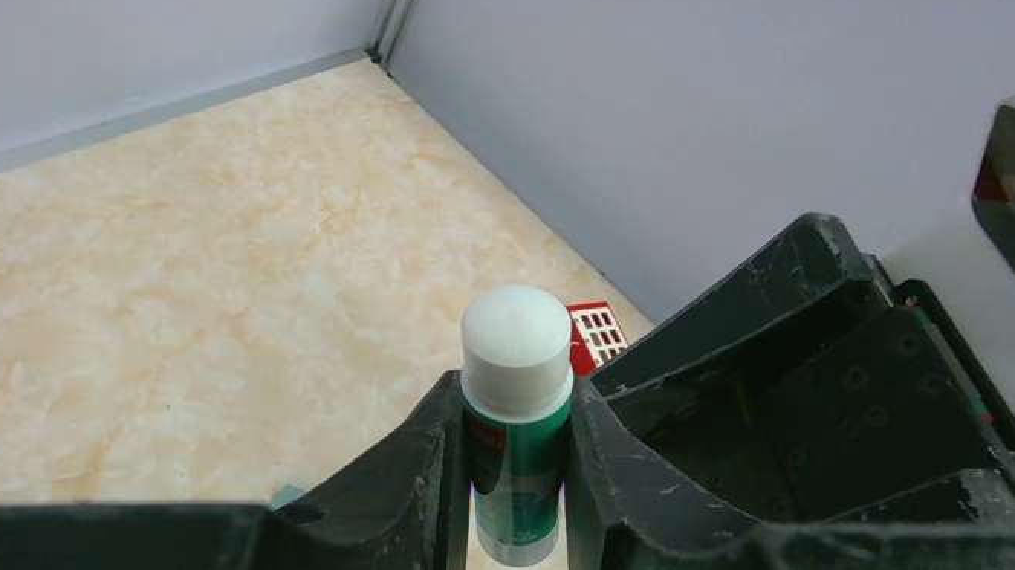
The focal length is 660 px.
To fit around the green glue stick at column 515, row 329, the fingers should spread 17 mm.
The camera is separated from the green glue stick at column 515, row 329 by 105 mm.
